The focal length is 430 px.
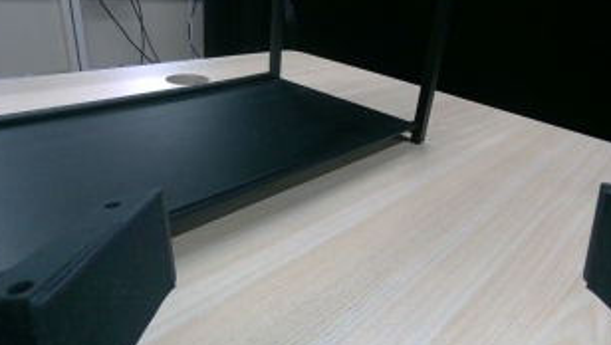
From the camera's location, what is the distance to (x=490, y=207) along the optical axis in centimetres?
27.8

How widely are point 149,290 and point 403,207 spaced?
8.15 inches

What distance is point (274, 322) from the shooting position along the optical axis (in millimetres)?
176

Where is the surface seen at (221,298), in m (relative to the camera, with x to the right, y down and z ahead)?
(-0.035, 0.053, 0.187)

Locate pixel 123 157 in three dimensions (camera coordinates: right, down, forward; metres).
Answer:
(-0.118, -0.010, 0.293)

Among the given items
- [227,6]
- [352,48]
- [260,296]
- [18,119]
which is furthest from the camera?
[227,6]

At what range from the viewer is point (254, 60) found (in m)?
0.62

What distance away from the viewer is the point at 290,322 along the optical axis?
0.579 feet

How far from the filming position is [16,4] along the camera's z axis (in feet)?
4.47

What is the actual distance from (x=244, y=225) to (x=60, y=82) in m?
0.33

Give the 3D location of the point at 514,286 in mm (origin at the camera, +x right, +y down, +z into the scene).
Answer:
(104, 57, 206)

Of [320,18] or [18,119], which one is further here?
[320,18]

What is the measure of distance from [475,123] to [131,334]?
16.78 inches

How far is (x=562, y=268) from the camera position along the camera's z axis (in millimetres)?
221

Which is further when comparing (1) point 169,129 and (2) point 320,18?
(2) point 320,18

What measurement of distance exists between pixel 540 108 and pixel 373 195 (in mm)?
700

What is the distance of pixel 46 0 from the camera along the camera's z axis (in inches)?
55.57

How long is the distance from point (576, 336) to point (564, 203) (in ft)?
0.47

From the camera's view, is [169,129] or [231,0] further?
[231,0]

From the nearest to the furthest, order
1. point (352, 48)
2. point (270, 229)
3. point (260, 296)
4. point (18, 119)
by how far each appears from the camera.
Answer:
point (260, 296) → point (270, 229) → point (18, 119) → point (352, 48)

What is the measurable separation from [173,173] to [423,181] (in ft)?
0.56

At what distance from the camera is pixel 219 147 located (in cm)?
31.5

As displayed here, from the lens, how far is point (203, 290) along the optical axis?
190mm
